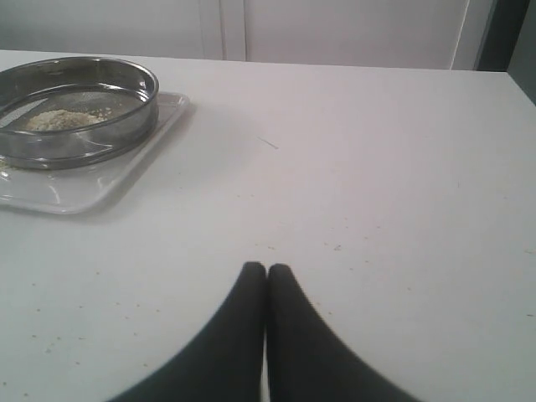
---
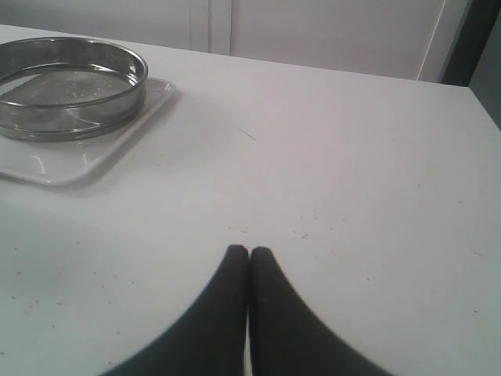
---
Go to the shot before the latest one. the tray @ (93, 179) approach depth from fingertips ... 307 millimeters
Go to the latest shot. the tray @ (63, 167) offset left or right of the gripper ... Left by 190 millimeters
